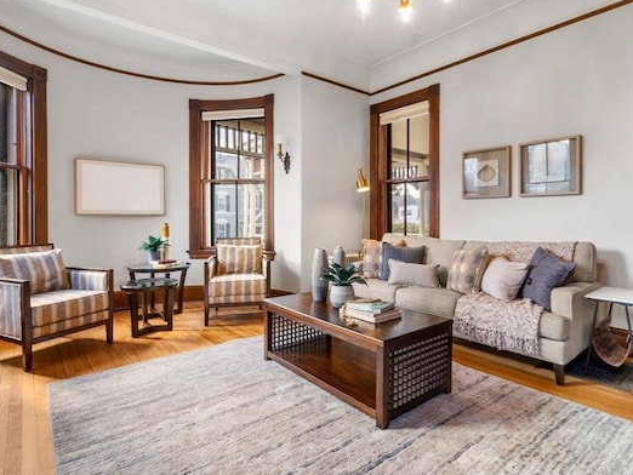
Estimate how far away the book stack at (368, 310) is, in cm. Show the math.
Edges: (343, 311), (402, 312)
Physical size ≈ 37.3 cm
Apparent size = √((402 - 343)² + (312 - 311)²) = 59 px
Focal length ≈ 380 px
Depth = focal length × physical size / apparent size = 380 × 37.3 / 59 = 240.2 cm
